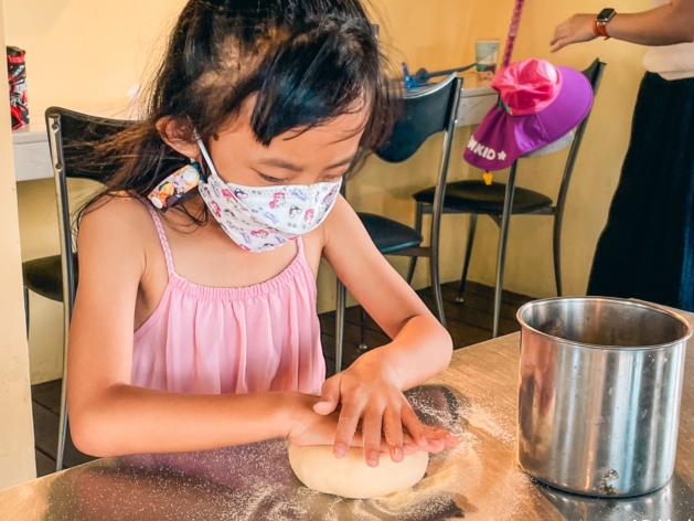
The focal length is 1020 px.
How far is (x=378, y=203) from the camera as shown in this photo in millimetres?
3740

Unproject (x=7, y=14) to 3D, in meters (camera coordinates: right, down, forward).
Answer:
(-0.91, -0.66, 2.73)

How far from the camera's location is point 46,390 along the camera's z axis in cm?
295

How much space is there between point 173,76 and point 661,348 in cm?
59

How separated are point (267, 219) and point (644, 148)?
67.7 inches

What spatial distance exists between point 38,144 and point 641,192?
1.48 meters

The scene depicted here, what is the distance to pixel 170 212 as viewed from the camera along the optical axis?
1.21 metres

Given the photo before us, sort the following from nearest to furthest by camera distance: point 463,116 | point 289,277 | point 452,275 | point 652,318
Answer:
point 652,318 < point 289,277 < point 463,116 < point 452,275

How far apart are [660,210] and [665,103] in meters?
0.26

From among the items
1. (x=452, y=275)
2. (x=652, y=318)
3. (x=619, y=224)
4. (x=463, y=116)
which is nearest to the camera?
(x=652, y=318)

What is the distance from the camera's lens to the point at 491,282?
4051 millimetres

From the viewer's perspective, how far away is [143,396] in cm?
93

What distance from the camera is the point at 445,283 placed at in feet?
13.4

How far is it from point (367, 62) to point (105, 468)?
1.61 feet

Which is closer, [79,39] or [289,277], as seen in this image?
[289,277]

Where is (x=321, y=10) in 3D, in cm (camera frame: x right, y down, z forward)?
(-3, -25, 105)

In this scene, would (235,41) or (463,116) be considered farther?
(463,116)

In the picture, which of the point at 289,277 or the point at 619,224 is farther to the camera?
the point at 619,224

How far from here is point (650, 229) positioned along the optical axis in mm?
2577

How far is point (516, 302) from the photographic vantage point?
12.5 feet

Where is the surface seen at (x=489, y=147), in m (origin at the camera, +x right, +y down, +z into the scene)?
(0.40, -0.32, 2.92)

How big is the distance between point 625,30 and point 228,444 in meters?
1.87

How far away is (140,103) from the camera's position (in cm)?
129
